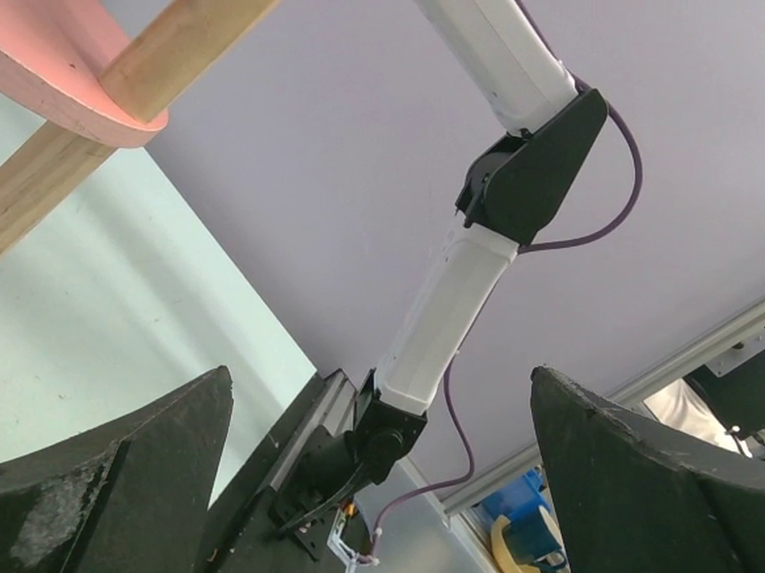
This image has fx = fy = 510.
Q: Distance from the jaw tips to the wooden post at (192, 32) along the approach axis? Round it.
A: 17 cm
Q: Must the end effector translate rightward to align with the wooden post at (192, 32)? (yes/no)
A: no
